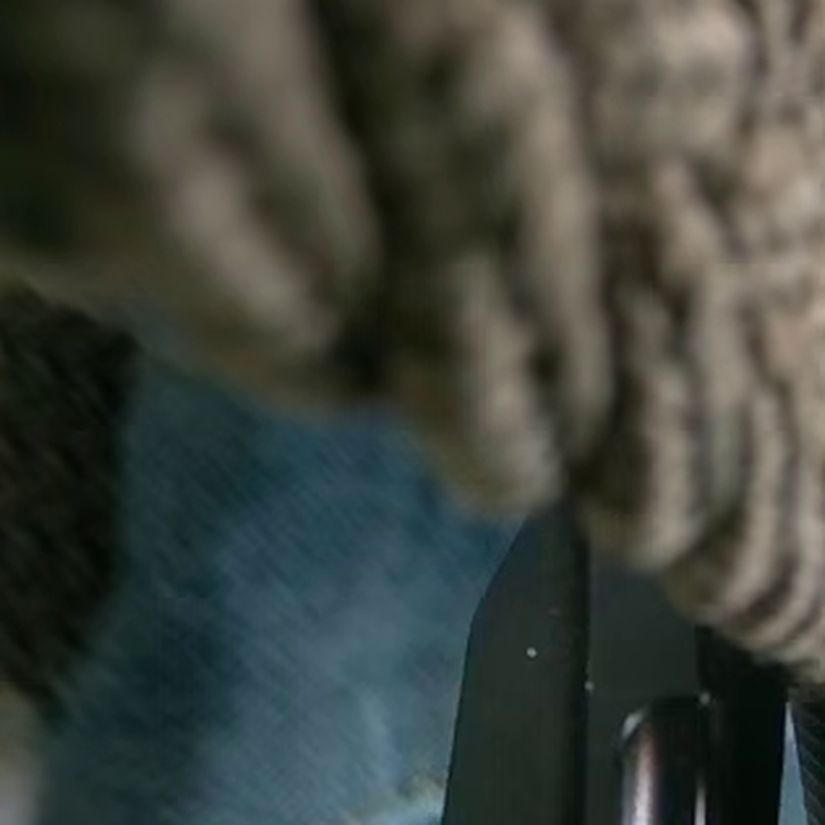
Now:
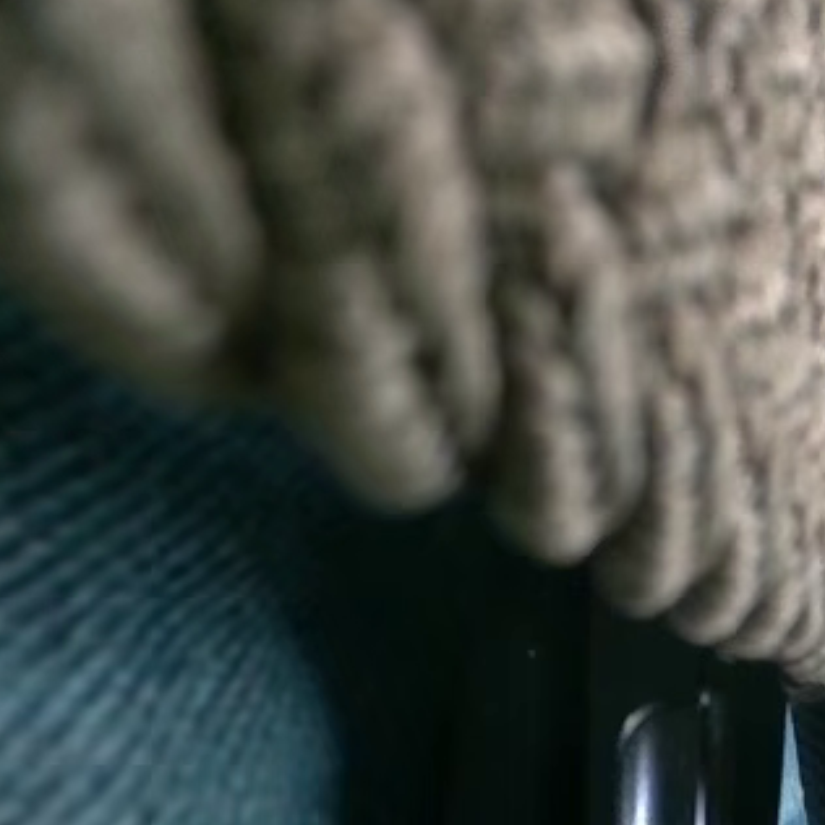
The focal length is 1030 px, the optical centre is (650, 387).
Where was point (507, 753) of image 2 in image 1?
moved
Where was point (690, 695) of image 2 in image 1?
on the gripper
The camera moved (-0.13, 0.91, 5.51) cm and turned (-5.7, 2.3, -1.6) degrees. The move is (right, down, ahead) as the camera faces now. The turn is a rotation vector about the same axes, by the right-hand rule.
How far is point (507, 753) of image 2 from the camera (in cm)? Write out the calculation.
Same point in image 1: it moved, so can't triangulate
Depth ≈ 6.0 cm
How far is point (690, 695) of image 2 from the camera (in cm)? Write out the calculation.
Same point in image 1: it moves with the camera, so can't triangulate
Depth ≈ 5.9 cm
